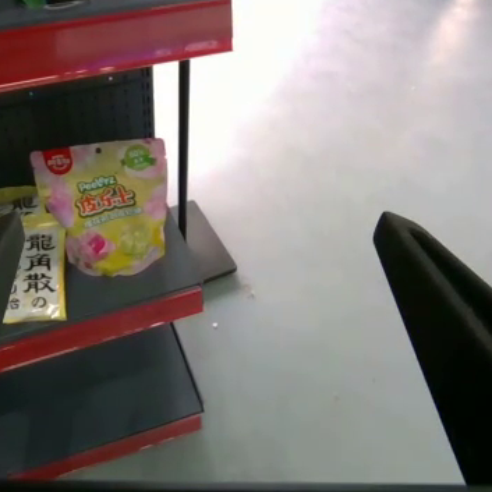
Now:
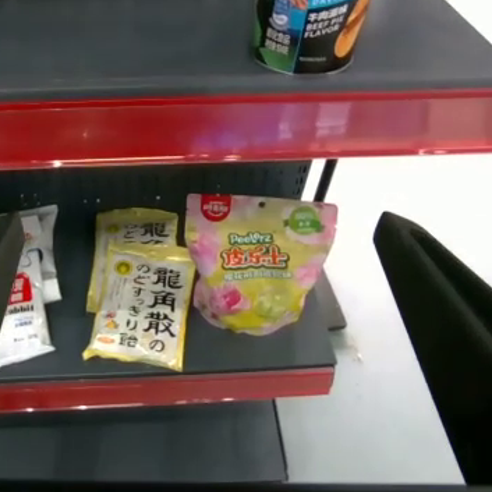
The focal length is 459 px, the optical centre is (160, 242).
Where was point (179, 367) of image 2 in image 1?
[63, 317]
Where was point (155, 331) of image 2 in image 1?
[35, 290]
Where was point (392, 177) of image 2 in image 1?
[255, 132]
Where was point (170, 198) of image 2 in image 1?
hidden
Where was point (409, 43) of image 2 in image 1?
out of view
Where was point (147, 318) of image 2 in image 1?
[25, 280]
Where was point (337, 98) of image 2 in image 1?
[89, 24]
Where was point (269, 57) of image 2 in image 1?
out of view
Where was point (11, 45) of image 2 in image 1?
out of view
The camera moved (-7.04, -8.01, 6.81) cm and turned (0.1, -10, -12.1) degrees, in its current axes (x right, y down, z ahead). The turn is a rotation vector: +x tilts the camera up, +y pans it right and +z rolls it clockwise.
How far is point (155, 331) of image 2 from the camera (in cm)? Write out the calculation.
Same point in image 1: (35, 290)
Lens distortion: small
Corrected for the turn = (35, 290) rotated by (-0.1, 10, 12.1) degrees = (110, 271)
Shift in y = 271 - 331 = -60 px
Pixels from centre = 271 - 242 = 29 px
Depth = (focal length * move down - pixels from centre * move ahead) / shift = (459 * (-8.01) - 29 * 6.81) / (-60) = (-3676.59 - 197.49) / (-60) = -3874.08 / (-60) = 64.6 cm
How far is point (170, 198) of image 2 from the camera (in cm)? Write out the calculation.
Same point in image 1: hidden, so can't triangulate
Depth by eye ≈ 78.9 cm
